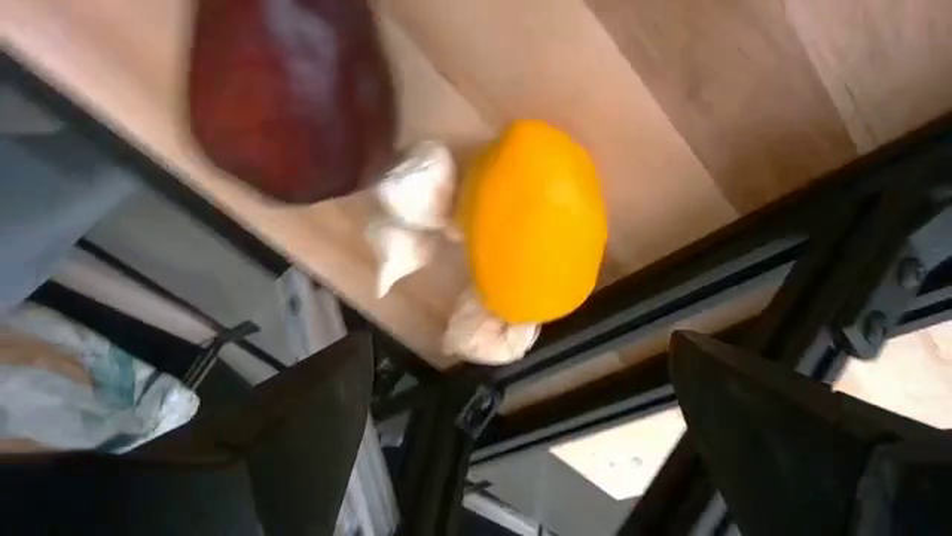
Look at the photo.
> Would a 3 centimeters advance of the TCP along its approach vector fall short of the orange lemon?
yes
> Looking at the image, how far left or right of the fingertips is the orange lemon? Reply in plain English.
Relative to the jaws, the side-to-side position of the orange lemon is 0.6 centimeters right.
> What is the vertical displacement of the orange lemon from the gripper axis in the gripper frame? Reply in plain English.
In the gripper's frame, the orange lemon sits relative to its pointing line, up or down, at 1.3 centimeters up.
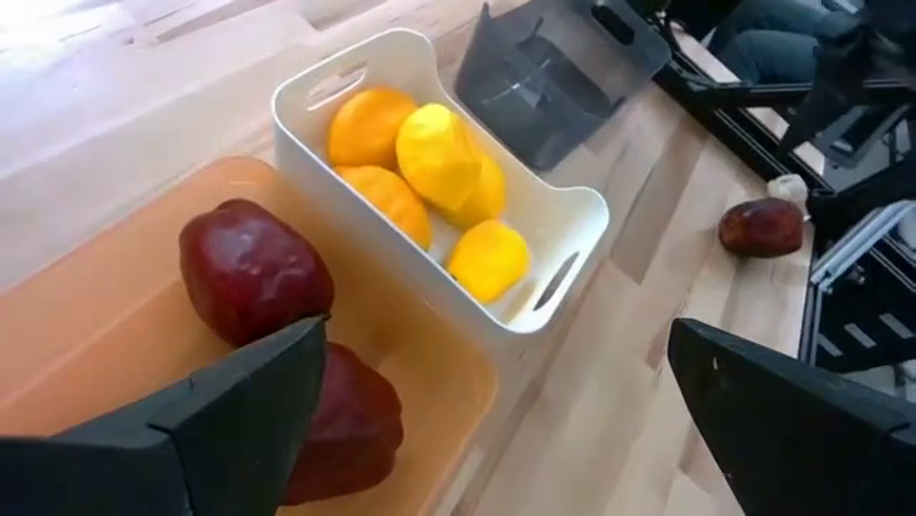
> Would a 8 centimeters advance of the TCP along its approach vector fall short of the orange tray located at (86, 344)?
yes
> Looking at the image, how far left or right of the fingertips is the orange tray located at (86, 344)? Reply in plain English.
Relative to the jaws, the side-to-side position of the orange tray located at (86, 344) is 20.2 centimeters left.
> What is the vertical displacement of the orange tray located at (86, 344) from the gripper axis in the gripper frame? Reply in plain English.
In the gripper's frame, the orange tray located at (86, 344) sits relative to its pointing line, up or down, at 6.4 centimeters down.
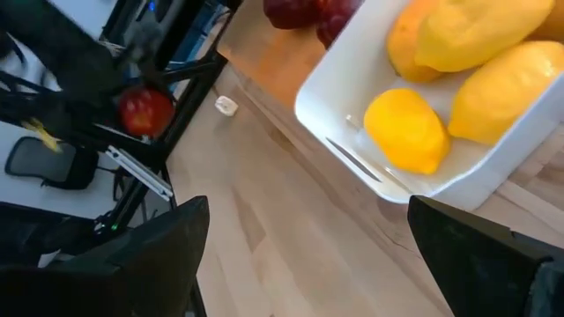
> Would a 70 centimeters advance of the TCP along its approach vector fall short of the white garlic bulb?
no
> Looking at the image, how far left or right of the fingertips is the white garlic bulb? Reply in plain English.
Relative to the jaws, the side-to-side position of the white garlic bulb is 10.9 centimeters left.
